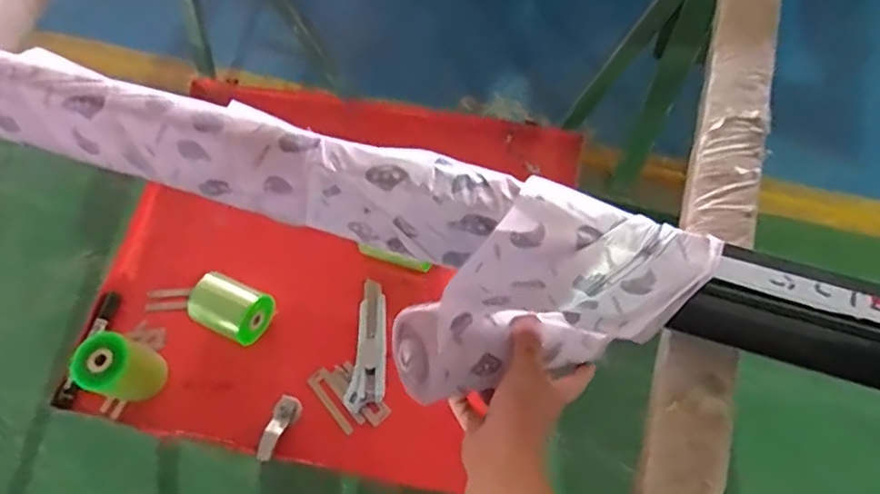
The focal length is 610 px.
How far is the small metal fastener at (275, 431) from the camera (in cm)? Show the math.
Endpoints: (296, 398), (256, 457)
Physical size ~ 7.5 cm
Size in the image = sqrt((296 - 256)**2 + (457 - 398)**2) = 71 px
Distance = focal length * physical size / size in the image = 610 * 7.5 / 71 = 64.4 cm
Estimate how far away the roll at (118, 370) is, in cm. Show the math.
Endpoints: (73, 352), (165, 382)
Physical size ~ 10.3 cm
Size in the image = sqrt((165 - 73)**2 + (382 - 352)**2) = 97 px
Distance = focal length * physical size / size in the image = 610 * 10.3 / 97 = 64.8 cm
